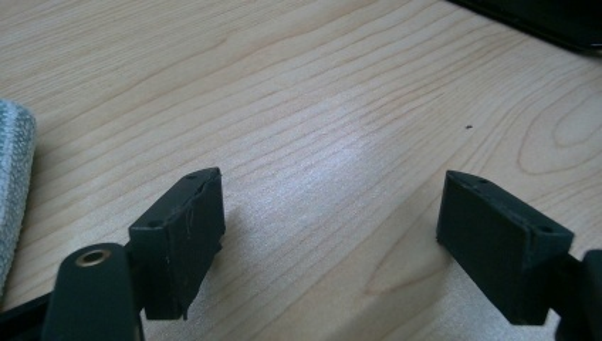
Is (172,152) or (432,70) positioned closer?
(172,152)

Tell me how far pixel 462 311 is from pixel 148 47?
0.168 m

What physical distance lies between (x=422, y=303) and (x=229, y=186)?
0.241 feet

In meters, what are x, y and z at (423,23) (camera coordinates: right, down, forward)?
(0.063, -0.075, 0.157)

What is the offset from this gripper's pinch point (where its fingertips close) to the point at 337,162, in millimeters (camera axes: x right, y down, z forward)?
(4, -11, 3)

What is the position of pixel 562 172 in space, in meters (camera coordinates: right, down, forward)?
(0.098, 0.001, 0.114)

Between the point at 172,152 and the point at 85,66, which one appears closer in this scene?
the point at 172,152

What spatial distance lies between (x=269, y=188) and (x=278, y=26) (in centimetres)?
9.1

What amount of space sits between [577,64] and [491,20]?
0.144 feet

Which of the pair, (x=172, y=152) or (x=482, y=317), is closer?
(x=482, y=317)

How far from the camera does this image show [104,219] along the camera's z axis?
10.5 cm

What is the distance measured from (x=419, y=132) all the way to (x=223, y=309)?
0.096 m

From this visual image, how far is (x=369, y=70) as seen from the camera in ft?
0.459

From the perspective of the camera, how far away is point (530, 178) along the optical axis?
0.113 m

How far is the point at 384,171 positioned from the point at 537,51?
4.15 inches

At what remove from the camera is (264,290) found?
0.094 meters

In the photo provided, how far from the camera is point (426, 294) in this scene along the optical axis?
0.093 metres

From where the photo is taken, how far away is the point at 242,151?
119mm

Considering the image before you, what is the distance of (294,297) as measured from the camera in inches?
3.66

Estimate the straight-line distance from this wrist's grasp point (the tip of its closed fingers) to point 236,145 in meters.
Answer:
0.039

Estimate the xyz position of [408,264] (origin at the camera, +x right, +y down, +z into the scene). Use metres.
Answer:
(0.034, 0.030, 0.098)

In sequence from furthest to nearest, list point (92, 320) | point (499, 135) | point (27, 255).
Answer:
point (499, 135) → point (27, 255) → point (92, 320)

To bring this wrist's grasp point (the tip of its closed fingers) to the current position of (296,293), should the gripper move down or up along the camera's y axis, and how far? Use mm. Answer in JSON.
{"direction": "down", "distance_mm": 30}

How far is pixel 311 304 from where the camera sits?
9.2 centimetres

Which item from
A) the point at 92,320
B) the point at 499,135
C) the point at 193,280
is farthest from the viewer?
the point at 499,135

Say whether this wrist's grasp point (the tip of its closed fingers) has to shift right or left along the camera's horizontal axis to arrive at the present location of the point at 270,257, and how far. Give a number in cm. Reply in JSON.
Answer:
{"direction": "left", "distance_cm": 1.9}

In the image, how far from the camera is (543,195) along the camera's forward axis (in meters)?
0.110
